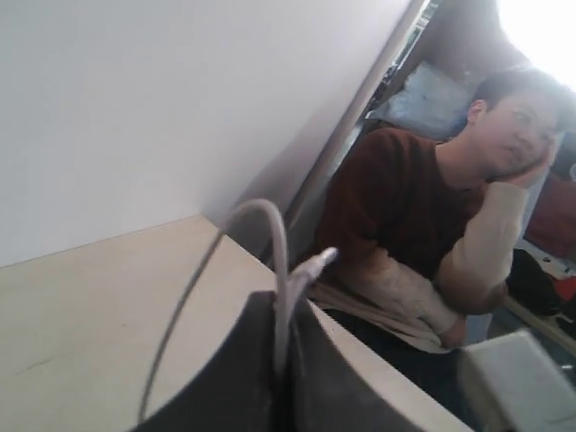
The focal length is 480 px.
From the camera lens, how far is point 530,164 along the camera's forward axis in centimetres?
96.2

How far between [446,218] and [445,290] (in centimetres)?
15.5

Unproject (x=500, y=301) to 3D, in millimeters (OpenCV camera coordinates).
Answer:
(448, 180, 1045)

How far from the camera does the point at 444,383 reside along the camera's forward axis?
1054 millimetres

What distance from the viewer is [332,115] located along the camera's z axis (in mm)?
1229

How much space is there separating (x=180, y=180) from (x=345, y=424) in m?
0.770

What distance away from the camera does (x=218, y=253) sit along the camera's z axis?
86.6 centimetres

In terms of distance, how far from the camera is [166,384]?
0.565m

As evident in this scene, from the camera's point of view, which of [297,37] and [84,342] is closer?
[84,342]

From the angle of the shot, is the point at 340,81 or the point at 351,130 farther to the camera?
the point at 351,130

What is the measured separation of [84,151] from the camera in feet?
1.906

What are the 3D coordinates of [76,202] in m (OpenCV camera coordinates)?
(-0.277, -0.017, 0.628)

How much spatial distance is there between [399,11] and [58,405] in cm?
109.0

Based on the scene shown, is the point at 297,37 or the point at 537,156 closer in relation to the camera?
the point at 297,37

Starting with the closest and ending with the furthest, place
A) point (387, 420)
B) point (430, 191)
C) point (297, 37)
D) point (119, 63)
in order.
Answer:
point (387, 420) < point (119, 63) < point (297, 37) < point (430, 191)

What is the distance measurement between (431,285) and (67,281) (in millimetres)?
728

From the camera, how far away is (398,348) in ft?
3.500

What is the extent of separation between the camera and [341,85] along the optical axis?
1159 millimetres

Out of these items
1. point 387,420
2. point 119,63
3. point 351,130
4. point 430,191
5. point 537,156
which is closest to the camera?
point 387,420

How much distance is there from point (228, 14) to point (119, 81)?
7.17 inches

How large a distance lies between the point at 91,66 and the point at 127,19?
2.46 inches

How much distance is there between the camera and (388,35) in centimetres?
121.4

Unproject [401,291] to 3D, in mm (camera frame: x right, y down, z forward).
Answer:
(231, 152, 998)
